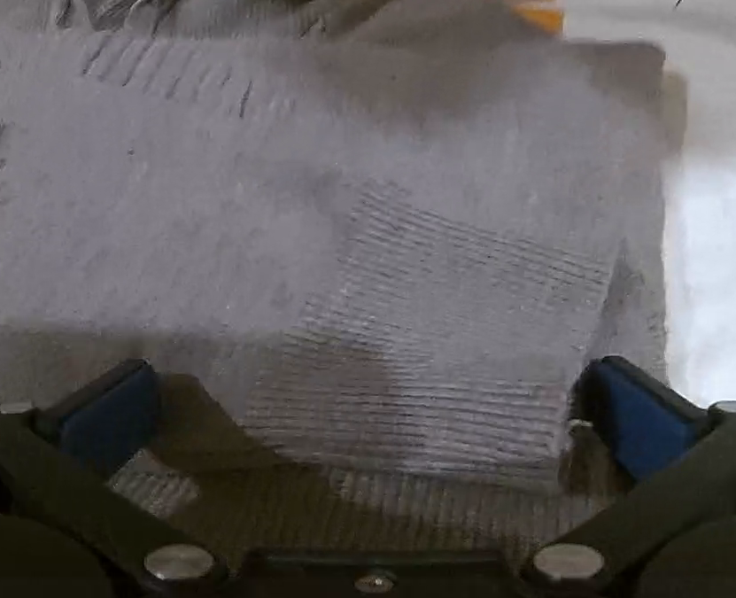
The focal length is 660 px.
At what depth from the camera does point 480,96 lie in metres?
0.20

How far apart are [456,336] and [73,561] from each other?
103 millimetres

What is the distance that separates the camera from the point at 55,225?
17.3 centimetres

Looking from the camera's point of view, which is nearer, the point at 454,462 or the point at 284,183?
the point at 454,462

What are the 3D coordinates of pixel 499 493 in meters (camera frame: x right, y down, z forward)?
(0.026, 0.039, 0.128)

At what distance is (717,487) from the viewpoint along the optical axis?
0.229 feet

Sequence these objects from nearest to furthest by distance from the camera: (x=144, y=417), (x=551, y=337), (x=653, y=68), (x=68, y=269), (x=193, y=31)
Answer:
(x=144, y=417) < (x=551, y=337) < (x=68, y=269) < (x=653, y=68) < (x=193, y=31)

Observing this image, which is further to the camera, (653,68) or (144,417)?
(653,68)

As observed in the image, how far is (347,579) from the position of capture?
60mm

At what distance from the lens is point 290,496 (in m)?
0.13

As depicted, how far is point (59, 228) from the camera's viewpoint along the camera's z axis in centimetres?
17.3

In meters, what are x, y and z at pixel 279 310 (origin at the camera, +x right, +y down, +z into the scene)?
(-0.021, 0.003, 0.153)

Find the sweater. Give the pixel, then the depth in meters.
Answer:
(193, 167), 0.184 meters

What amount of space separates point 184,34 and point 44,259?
4.28 inches

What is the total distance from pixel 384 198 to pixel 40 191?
10.4cm

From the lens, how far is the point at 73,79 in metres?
0.21

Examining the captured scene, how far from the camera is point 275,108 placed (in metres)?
0.20

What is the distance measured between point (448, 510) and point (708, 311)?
0.287ft
